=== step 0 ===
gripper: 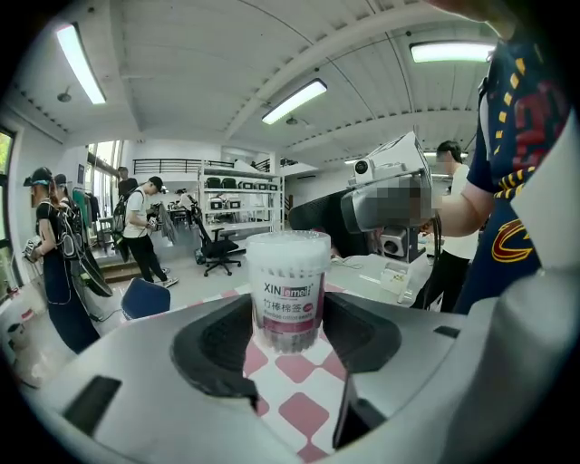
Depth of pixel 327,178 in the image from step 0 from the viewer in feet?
About 19.1 feet

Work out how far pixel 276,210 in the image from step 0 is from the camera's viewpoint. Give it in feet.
About 13.1 feet

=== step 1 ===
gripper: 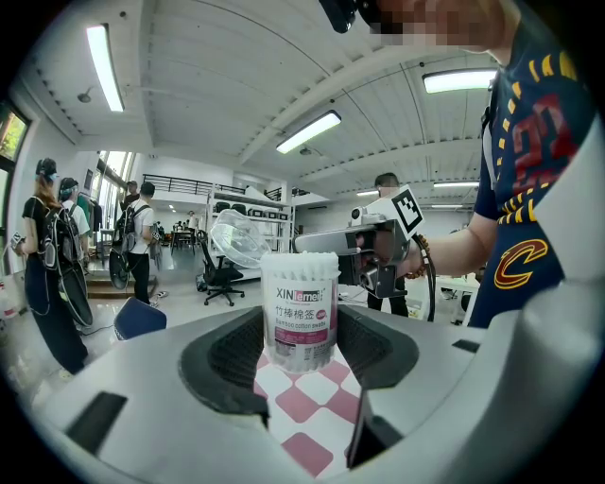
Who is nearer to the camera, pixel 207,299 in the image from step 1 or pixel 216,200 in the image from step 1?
Pixel 207,299 in the image from step 1

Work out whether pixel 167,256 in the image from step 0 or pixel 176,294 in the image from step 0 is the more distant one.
Pixel 167,256 in the image from step 0

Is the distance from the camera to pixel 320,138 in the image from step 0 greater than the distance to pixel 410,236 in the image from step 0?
Yes

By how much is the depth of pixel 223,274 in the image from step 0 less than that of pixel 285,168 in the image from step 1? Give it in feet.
5.1 feet

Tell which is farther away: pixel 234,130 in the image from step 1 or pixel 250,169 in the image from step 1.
Pixel 250,169 in the image from step 1

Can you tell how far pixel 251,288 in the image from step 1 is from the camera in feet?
About 8.9 feet

